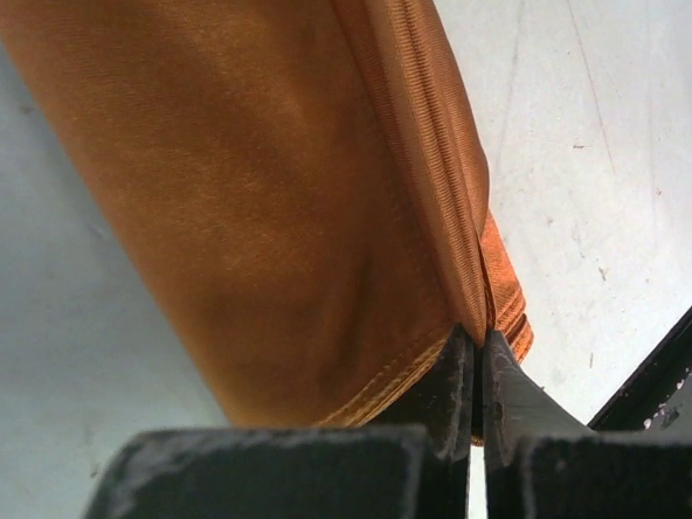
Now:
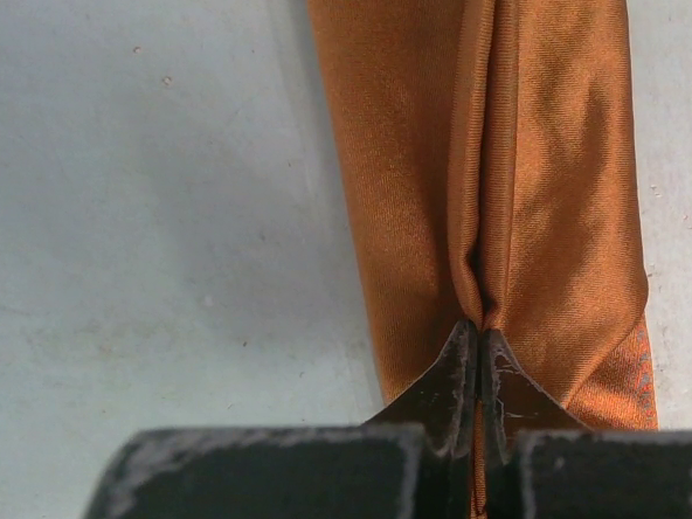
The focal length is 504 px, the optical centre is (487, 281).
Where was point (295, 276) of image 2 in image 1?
out of view
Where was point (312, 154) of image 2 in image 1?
out of view
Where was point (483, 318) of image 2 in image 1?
moved
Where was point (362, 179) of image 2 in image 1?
out of view
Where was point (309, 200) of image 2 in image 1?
out of view
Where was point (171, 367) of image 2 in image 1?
out of view
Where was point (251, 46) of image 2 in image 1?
out of view
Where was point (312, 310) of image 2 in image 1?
out of view
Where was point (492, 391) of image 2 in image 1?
on the gripper
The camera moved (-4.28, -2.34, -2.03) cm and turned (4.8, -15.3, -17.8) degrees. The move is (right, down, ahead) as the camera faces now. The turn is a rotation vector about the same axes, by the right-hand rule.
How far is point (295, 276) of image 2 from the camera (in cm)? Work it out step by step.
In image 1: out of view, so can't triangulate
Estimated depth: about 13.8 cm
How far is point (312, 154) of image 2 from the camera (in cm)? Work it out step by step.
In image 1: out of view, so can't triangulate
Estimated depth: about 13.5 cm
